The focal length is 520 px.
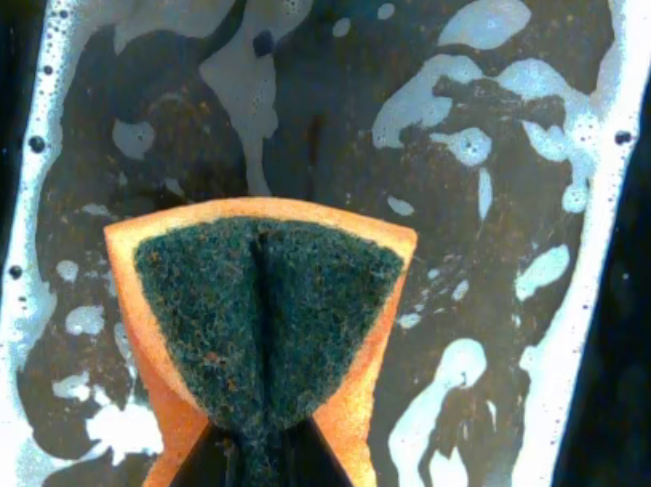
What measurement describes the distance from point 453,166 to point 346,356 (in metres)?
0.09

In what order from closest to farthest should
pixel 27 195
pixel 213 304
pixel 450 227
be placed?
pixel 213 304 < pixel 27 195 < pixel 450 227

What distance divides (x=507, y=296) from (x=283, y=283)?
0.316ft

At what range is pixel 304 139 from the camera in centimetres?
14.8

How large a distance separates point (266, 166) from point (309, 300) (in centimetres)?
6.4

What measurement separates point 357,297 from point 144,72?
8.9 cm

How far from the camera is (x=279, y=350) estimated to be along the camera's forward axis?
8.9 cm

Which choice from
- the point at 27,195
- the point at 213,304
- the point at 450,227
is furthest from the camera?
the point at 450,227

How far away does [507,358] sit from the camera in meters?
0.17

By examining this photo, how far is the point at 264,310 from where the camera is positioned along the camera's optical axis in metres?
0.09

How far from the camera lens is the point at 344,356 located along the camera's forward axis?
0.09m

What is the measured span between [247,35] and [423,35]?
50 mm

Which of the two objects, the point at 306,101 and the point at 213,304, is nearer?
the point at 213,304

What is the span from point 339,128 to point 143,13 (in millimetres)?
62

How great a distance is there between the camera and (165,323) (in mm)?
89

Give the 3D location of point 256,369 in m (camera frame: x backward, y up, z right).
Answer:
(-0.086, -0.021, -0.012)

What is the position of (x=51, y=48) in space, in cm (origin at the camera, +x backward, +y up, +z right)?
(-13.0, 5.2, -7.3)

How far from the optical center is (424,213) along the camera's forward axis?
158 mm

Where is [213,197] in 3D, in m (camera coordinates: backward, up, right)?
(-0.144, 0.013, -0.032)

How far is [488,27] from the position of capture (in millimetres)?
157

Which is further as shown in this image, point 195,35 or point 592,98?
point 592,98

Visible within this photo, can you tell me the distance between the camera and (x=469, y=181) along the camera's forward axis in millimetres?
160
